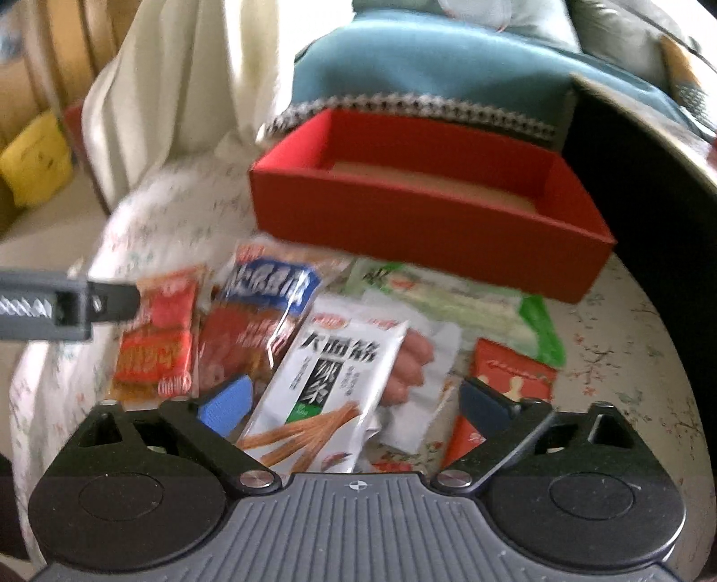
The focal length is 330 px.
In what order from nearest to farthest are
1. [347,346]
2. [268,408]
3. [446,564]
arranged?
[446,564], [268,408], [347,346]

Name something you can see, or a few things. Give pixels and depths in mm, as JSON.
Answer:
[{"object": "green packet", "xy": [533, 323], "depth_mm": 225}, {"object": "white packet", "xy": [331, 381], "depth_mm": 166}, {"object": "small red packet", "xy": [511, 376], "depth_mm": 193}]

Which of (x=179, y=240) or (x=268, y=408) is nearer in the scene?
(x=268, y=408)

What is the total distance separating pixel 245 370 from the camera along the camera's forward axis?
0.183m

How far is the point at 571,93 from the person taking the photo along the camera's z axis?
0.310 metres

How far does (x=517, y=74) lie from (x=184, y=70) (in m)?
0.417

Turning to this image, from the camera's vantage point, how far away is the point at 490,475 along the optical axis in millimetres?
56

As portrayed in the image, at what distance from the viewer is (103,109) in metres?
0.313

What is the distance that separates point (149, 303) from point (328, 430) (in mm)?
173

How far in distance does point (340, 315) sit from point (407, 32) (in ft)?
1.183

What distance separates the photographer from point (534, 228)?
0.209 meters

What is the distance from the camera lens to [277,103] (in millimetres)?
300

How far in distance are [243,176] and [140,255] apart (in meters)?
0.157

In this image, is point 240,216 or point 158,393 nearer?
point 158,393

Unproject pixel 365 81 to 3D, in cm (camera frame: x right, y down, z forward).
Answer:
(1.0, -25.2, 32.1)

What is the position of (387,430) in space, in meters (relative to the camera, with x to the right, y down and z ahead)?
(0.017, 0.070, 0.173)

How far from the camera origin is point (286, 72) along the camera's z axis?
286 millimetres

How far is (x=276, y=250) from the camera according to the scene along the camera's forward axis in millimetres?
246
